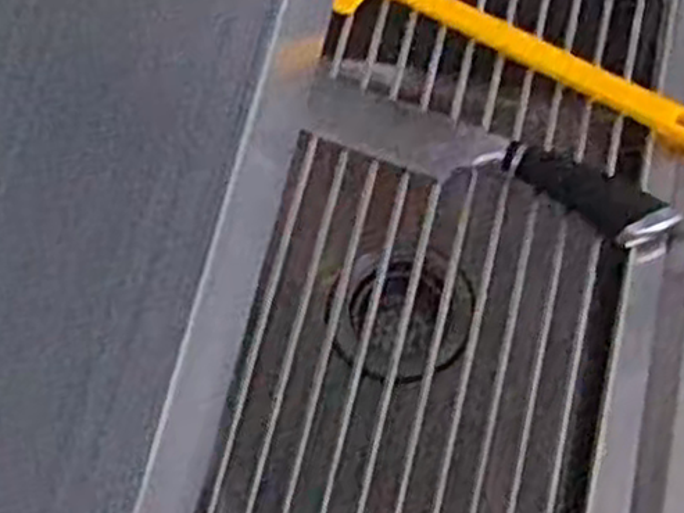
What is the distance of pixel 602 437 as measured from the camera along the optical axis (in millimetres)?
581

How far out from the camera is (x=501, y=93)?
2.187 feet

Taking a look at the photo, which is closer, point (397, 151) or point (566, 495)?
point (566, 495)

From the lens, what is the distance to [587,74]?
650mm

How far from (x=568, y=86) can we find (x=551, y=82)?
0.011 meters

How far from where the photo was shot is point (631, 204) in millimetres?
621

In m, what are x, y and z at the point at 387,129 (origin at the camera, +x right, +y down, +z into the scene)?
(0.028, -0.077, 0.653)

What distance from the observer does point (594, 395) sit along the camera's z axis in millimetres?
589

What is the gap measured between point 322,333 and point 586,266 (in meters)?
0.157

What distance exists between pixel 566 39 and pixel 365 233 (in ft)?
0.594

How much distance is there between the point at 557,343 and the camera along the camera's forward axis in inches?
23.71

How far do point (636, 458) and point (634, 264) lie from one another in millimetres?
113

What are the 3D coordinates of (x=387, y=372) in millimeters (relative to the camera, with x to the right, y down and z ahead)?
(26, 66, 607)

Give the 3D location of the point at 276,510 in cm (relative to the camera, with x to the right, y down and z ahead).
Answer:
(-3.5, 13.9, 58.7)

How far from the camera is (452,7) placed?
0.678 meters

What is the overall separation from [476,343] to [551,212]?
0.292ft

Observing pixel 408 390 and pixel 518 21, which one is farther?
pixel 518 21

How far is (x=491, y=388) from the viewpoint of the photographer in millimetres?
599

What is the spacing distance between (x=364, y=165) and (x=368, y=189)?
15mm

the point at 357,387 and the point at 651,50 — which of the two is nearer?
the point at 357,387

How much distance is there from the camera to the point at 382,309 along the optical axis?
624mm
